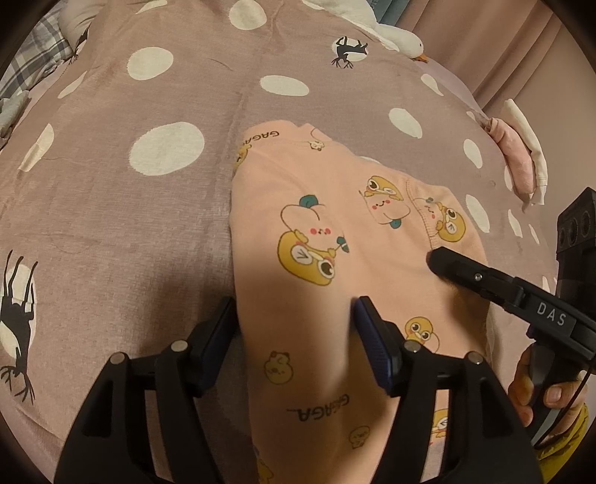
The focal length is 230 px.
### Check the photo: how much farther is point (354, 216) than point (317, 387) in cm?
6.0

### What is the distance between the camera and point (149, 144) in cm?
14.2

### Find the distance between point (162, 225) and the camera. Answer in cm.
11.9

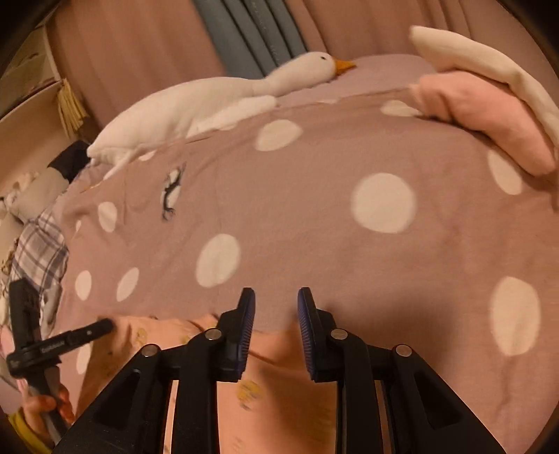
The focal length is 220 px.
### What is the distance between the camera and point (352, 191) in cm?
21.0

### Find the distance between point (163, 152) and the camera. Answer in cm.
36.4

